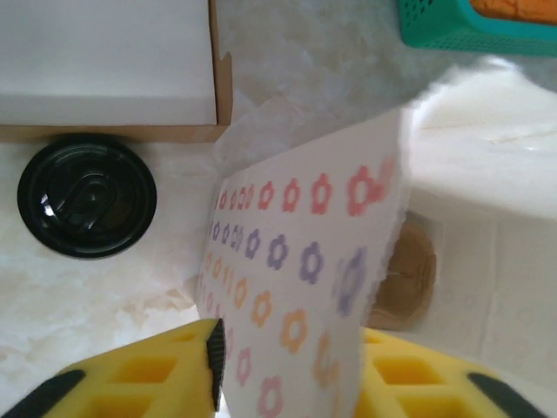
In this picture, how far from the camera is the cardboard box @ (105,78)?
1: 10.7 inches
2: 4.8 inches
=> 1
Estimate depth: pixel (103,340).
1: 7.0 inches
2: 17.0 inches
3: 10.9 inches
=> 3
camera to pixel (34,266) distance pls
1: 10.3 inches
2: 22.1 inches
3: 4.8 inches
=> 1
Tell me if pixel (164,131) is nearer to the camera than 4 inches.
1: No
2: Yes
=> 1
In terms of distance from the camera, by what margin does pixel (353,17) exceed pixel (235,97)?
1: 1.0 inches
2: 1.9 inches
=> 2
